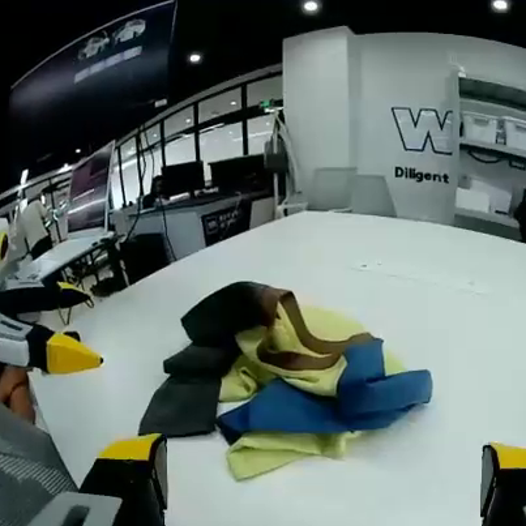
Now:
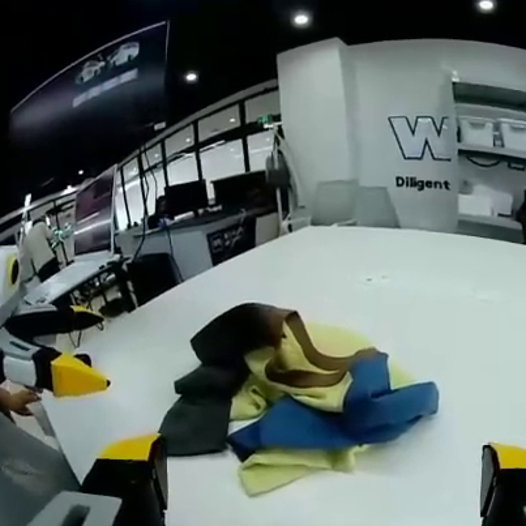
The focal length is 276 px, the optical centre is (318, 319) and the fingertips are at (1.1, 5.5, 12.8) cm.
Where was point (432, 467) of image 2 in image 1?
[424, 457]
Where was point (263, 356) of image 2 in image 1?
[254, 337]
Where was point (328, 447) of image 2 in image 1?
[318, 431]
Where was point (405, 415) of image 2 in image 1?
[398, 403]
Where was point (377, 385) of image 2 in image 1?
[371, 371]
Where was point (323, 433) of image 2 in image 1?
[313, 418]
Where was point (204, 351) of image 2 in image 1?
[194, 330]
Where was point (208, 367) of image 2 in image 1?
[198, 346]
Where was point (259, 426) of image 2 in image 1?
[248, 408]
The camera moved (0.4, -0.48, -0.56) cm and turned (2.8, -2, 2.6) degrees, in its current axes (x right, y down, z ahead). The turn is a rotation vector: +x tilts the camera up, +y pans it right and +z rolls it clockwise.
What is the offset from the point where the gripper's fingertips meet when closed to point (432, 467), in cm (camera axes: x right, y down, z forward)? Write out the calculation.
Same point in image 1: (424, 457)
Lens distortion: too large to triangulate
Estimated depth: about 19.4 cm
Right of the camera: about 9.6 cm
Down from the camera: about 12.6 cm
From the fingertips = (right, down, depth) - fingertips = (9.6, 12.6, 19.4) - (1.1, 5.5, 12.8) = (8.5, 7.1, 6.6) cm
Between the fingers? no
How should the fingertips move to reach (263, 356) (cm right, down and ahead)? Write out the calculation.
Same point in image 1: (254, 337)
Lens distortion: small
Corrected for the turn = (254, 337) rotated by (-2.8, 2, -2.6) degrees = (265, 353)
Shift in y = 353 - 356 = -3 px, too small to triangulate
Estimated depth: about 28.0 cm
Right of the camera: about -5.8 cm
Down from the camera: about 3.9 cm
From the fingertips = (right, down, depth) - fingertips = (-5.8, 3.9, 28.0) - (1.1, 5.5, 12.8) = (-6.9, -1.6, 15.2) cm
Between the fingers? no
